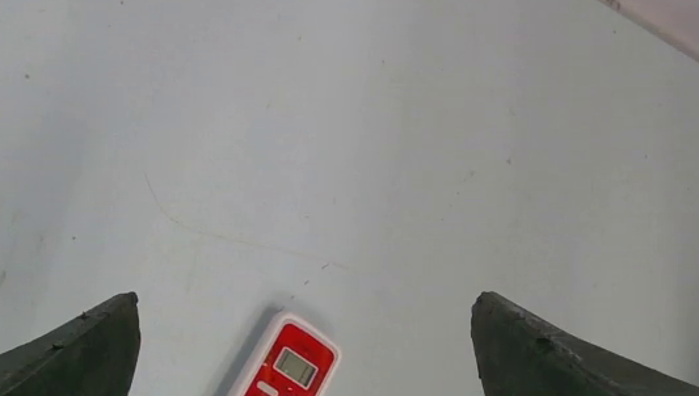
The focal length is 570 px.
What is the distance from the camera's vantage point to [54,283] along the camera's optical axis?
31.8 cm

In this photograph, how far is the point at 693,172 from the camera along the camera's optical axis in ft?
2.15

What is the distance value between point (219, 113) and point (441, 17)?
0.25 m

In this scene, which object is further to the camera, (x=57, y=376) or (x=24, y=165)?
(x=24, y=165)

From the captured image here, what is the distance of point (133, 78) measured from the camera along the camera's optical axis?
378mm

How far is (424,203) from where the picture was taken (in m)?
0.46

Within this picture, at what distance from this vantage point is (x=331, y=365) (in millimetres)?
366

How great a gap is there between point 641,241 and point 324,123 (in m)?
0.35

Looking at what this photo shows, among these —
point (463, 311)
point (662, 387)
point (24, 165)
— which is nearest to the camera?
point (662, 387)

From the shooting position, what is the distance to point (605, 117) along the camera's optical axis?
0.61 meters

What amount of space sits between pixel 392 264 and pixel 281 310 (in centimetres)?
9.9

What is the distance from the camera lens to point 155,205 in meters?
0.36

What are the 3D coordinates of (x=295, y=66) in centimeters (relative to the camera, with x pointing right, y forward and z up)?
(-4.3, 44.5, 10.2)

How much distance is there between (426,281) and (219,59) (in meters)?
0.23

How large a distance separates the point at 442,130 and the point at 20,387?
443 mm

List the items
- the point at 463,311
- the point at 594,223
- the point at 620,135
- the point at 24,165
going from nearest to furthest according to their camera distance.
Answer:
1. the point at 24,165
2. the point at 463,311
3. the point at 594,223
4. the point at 620,135

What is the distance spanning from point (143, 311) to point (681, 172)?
586 mm

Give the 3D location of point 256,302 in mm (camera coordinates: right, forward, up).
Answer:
(-63, 373, -70)

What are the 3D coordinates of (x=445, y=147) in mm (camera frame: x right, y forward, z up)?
(80, 492, 42)

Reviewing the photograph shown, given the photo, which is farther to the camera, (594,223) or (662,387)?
(594,223)

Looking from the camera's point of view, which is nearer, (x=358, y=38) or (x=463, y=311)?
(x=463, y=311)

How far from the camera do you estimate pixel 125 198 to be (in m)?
0.35

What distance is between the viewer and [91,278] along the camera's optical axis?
0.33 m
